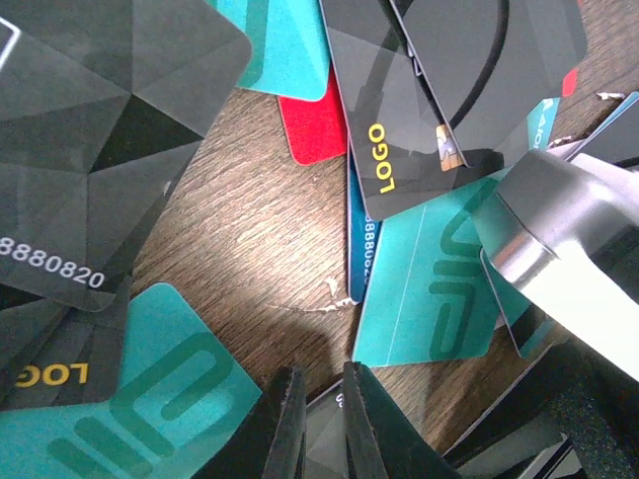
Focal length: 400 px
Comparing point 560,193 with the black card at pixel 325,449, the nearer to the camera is point 560,193.
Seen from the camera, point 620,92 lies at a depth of 13.1 cm.
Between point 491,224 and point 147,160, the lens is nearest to point 147,160.
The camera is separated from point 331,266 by 9.3 cm.
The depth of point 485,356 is 13.0 cm.
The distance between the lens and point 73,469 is 7.5 cm.
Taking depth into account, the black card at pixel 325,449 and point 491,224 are 7.1 cm apart.
